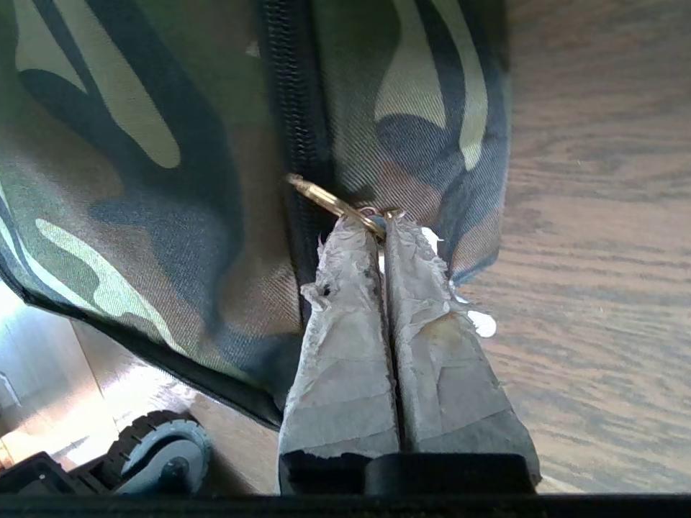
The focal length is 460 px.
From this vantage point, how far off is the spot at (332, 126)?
5.7 inches

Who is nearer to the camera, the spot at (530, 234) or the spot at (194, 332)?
The spot at (194, 332)

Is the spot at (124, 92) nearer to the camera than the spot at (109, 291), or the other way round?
The spot at (124, 92)

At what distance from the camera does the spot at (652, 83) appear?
8.3 inches

